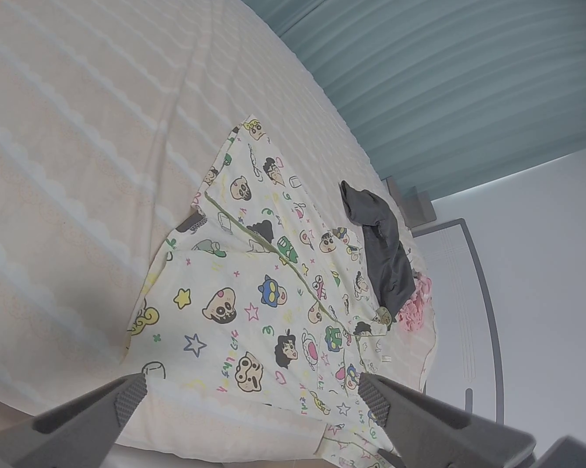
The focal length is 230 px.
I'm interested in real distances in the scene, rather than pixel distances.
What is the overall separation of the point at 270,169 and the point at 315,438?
1.606 ft

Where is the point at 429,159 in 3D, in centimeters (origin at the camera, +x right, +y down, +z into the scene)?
(107.2, -59.5, 165.8)

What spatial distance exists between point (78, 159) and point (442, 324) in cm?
166.1

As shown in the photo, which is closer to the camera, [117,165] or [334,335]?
[117,165]

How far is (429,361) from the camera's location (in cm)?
99.1

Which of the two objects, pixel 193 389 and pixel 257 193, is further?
pixel 257 193

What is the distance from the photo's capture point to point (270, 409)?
0.246 meters

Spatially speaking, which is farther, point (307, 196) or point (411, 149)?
point (411, 149)

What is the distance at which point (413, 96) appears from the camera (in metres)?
1.307

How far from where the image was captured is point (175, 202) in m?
0.241

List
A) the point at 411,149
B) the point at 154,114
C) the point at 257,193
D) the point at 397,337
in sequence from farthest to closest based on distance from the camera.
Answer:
the point at 411,149, the point at 397,337, the point at 257,193, the point at 154,114

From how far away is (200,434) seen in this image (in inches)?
6.73

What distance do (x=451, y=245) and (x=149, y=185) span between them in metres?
1.850

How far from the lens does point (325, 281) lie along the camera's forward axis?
1.450 feet

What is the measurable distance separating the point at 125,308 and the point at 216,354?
109mm

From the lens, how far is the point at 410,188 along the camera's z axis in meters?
1.946

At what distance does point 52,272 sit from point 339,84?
163.9 cm

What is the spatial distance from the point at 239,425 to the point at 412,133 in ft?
6.060

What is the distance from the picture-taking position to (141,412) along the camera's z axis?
13.6cm

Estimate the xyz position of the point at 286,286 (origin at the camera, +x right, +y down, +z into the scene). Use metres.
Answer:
(-0.010, 0.080, 0.344)

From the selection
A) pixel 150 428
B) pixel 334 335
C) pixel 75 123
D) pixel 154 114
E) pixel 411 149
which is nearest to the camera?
pixel 150 428

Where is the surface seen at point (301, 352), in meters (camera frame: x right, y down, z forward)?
(0.019, 0.185, 0.328)

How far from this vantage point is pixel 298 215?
0.456 meters
